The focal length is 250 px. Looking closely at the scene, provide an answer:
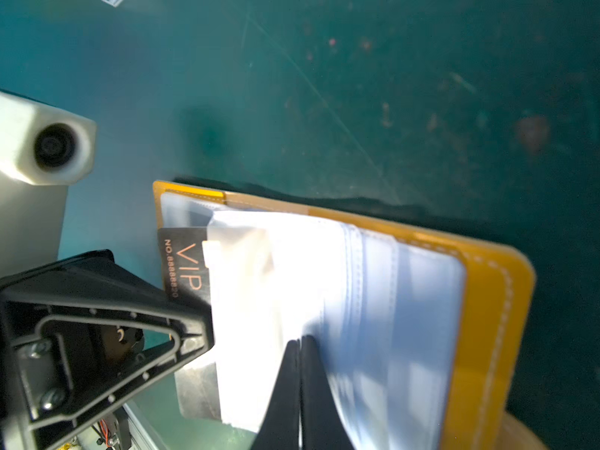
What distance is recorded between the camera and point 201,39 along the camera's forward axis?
0.103 m

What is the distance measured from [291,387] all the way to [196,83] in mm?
119

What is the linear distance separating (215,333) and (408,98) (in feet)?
0.355

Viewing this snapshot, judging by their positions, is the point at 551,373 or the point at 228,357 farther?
the point at 228,357

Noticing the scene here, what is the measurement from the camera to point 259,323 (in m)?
0.102

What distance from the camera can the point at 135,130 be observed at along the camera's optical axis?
0.500 ft

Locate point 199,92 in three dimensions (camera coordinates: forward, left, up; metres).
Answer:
(0.111, 0.046, 0.057)

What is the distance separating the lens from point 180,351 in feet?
0.351

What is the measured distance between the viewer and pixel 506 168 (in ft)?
0.192

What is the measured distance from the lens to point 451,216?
0.068 metres

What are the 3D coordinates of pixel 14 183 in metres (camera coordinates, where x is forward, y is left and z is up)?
(0.101, 0.118, 0.016)

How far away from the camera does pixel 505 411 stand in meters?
0.069

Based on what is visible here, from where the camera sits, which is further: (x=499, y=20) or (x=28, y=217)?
(x=28, y=217)

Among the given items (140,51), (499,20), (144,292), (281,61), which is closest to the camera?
(499,20)

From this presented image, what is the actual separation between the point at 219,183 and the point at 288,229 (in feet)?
0.162

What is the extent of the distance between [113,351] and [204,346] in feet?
0.152

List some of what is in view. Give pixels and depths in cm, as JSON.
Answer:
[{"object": "dark credit card", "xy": [186, 268], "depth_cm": 10.5}]

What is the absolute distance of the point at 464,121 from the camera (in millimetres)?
61
